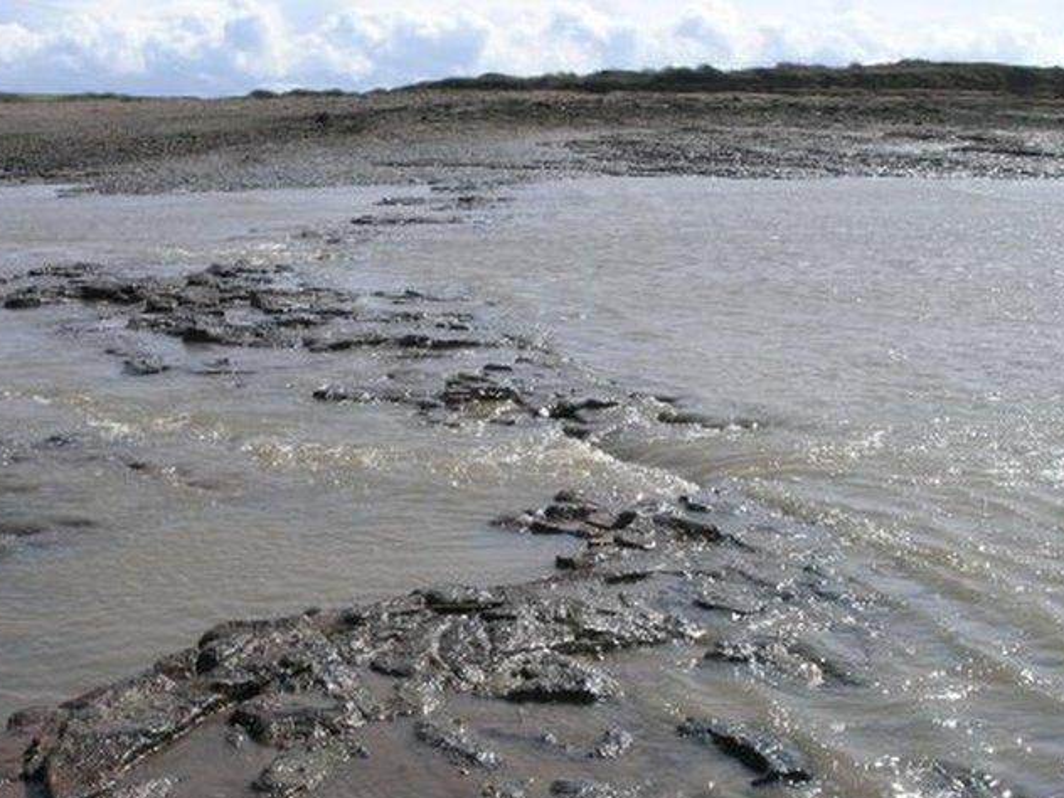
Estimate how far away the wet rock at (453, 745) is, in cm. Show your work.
Edges: (419, 721), (500, 764)
Physical size ≈ 31.7 cm
Size in pixels = √((500 − 419)² + (764 − 721)²) = 92 px
Focal length ≈ 1450 px
Depth = focal length × physical size / size in pixels = 1450 × 31.7 / 92 = 499.6 cm
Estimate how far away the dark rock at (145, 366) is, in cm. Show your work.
Edges: (122, 367), (170, 367)
Physical size ≈ 37.1 cm
Size in pixels = 170 − 122 = 48 px
Depth = focal length × physical size / size in pixels = 1450 × 37.1 / 48 = 1120.7 cm
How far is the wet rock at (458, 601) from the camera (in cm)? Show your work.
Edges: (423, 600), (506, 598)
Physical size ≈ 35.0 cm
Size in pixels = √((506 − 423)² + (600 − 598)²) = 83 px
Depth = focal length × physical size / size in pixels = 1450 × 35.0 / 83 = 611.4 cm
